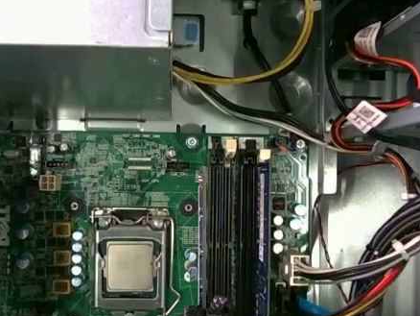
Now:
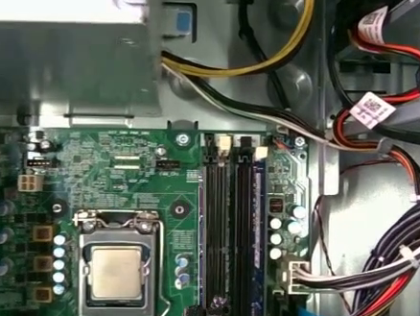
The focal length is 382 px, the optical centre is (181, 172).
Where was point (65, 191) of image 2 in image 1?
[82, 190]
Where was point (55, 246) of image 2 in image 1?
[73, 241]
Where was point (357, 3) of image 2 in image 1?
[353, 17]
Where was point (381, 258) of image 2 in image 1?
[375, 252]
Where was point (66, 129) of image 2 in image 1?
[82, 132]
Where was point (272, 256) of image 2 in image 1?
[275, 251]
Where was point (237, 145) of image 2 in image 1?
[242, 147]
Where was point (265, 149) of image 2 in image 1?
[268, 151]
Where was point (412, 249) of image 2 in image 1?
[404, 243]
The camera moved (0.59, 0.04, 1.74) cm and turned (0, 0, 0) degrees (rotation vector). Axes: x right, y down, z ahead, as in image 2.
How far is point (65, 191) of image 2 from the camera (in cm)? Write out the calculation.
Same point in image 1: (82, 190)
Lens distortion: small
Corrected for the turn = (82, 190) rotated by (0, 0, 0) degrees = (82, 190)
Shift in x = 82 - 65 = 17 px
Pixels from centre = 82 - 181 = -99 px
Depth = (focal length * move right - pixels from centre * move ahead) / shift = (382 * 0.59 - (-99) * 1.74) / 17 = (225.38 - (-172.26)) / 17 = 397.64 / 17 = 23.4 cm
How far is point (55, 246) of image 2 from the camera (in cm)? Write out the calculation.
Same point in image 1: (73, 241)
Lens distortion: small
Corrected for the turn = (73, 241) rotated by (0, 0, 0) degrees = (73, 241)
Shift in x = 73 - 55 = 18 px
Pixels from centre = 73 - 181 = -108 px
Depth = (focal length * move right - pixels from centre * move ahead) / shift = (382 * 0.59 - (-108) * 1.74) / 18 = (225.38 - (-187.92)) / 18 = 413.3 / 18 = 23.0 cm
